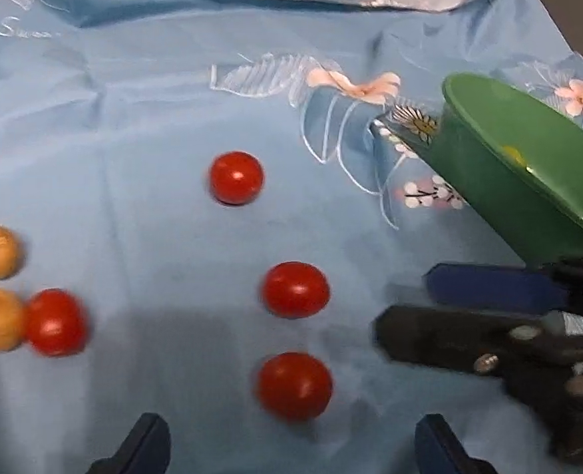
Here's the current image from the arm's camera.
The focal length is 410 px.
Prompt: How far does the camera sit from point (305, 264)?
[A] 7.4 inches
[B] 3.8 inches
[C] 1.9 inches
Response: [A] 7.4 inches

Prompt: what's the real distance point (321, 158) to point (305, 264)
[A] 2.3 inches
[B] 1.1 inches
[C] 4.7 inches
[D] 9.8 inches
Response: [C] 4.7 inches

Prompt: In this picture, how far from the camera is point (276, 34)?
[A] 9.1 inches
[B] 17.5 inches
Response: [B] 17.5 inches

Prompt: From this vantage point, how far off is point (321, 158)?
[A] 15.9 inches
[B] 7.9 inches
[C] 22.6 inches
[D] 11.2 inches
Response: [D] 11.2 inches

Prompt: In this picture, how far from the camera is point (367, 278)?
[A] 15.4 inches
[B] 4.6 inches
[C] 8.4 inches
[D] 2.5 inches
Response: [C] 8.4 inches

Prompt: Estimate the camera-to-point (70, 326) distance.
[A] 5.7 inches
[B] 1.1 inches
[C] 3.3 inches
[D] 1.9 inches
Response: [A] 5.7 inches

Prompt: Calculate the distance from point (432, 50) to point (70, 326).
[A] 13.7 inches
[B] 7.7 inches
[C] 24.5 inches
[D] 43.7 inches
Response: [C] 24.5 inches

